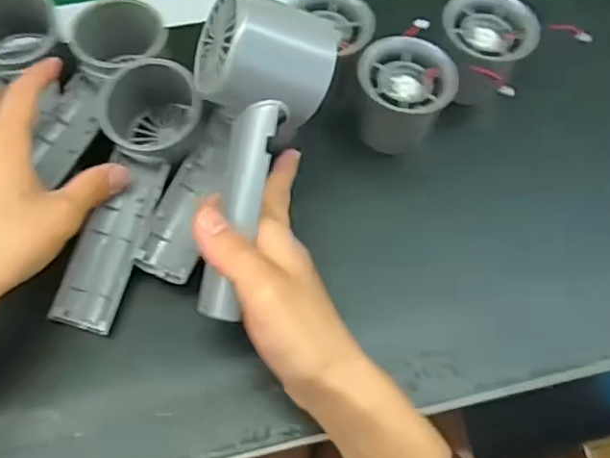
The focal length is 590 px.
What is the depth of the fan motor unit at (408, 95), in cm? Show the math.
Edges: (400, 35), (400, 154)
Real size: about 7.6 cm
Size in the image = 154 - 35 = 119 px
Depth = focal length * real size / size in the image = 590 * 7.6 / 119 = 37.7 cm
